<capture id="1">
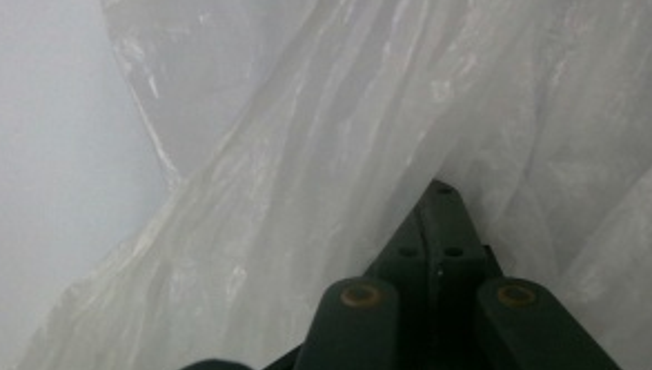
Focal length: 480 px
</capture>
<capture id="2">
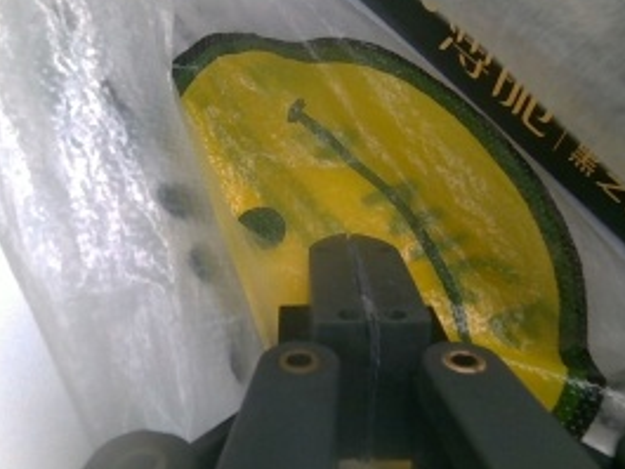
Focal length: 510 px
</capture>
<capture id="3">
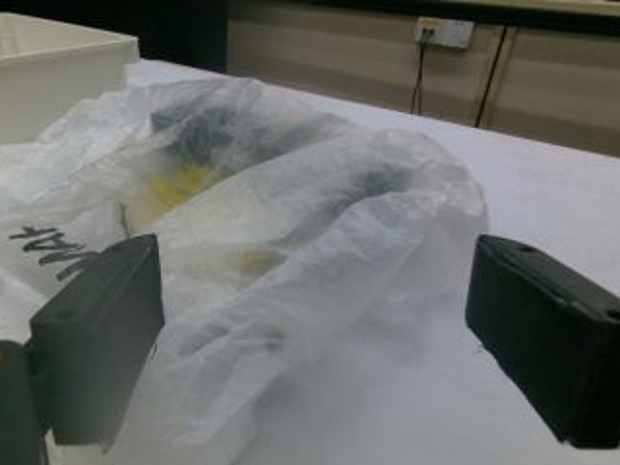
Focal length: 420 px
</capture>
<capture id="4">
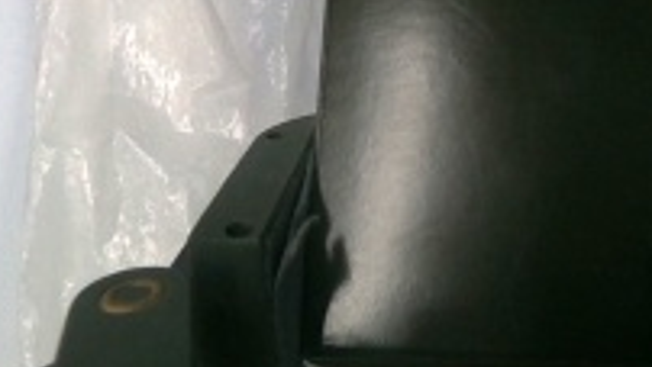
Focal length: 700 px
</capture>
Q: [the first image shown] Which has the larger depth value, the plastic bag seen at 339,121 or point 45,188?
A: point 45,188
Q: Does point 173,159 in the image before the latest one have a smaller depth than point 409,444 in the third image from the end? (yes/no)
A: no
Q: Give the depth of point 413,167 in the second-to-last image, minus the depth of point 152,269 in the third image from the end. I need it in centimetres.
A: 10 centimetres
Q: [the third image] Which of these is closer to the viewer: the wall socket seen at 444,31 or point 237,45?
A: the wall socket seen at 444,31
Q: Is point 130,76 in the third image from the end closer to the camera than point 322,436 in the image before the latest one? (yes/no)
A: yes
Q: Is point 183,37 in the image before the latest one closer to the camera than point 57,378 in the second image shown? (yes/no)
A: no
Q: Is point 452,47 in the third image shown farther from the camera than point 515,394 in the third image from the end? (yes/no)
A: yes
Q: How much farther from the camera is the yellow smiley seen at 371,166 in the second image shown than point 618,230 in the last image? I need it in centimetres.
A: 5 centimetres
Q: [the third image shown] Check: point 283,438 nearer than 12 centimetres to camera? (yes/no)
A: no
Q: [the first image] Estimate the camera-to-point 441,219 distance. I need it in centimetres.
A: about 9 centimetres
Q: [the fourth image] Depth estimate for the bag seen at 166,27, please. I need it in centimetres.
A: about 16 centimetres
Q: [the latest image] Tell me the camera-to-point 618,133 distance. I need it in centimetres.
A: about 8 centimetres
